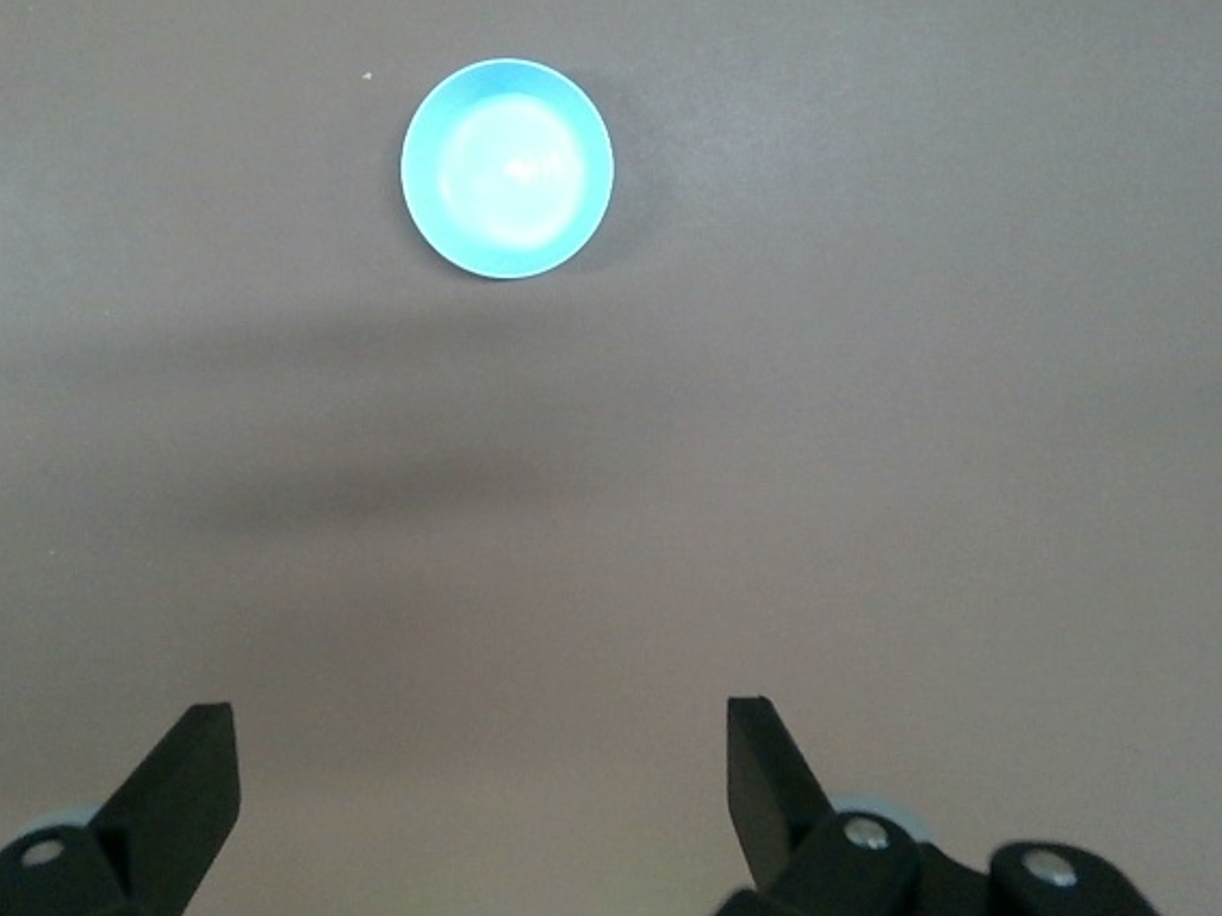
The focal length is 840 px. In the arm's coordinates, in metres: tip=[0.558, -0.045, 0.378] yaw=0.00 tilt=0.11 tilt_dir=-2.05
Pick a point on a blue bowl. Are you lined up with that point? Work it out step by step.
Blue bowl: pixel (505, 147)
Going straight down, the gripper lands at: (544, 376)
Gap right in the picture ≈ -0.022 m
Gap up in the picture ≈ 0.141 m
Picture right, in the arm's axes = (cos(yaw), sin(yaw)) = (cos(0.00), sin(0.00)) = (1.000, 0.000)
Picture up, in the arm's axes = (-sin(yaw), cos(yaw)) = (0.000, 1.000)
Move = gap right × picture right + gap up × picture up = -0.022 × (1.000, 0.000) + 0.141 × (0.000, 1.000) = (-0.022, 0.141) m
Goal = tip + move = (0.558, -0.045) + (-0.022, 0.141) = (0.536, 0.096) m
Length of the move = √((-0.022)² + 0.141²) = 0.143 m
Lined up (within 0.02 m)? 0.143 ≥ 0.02, so no
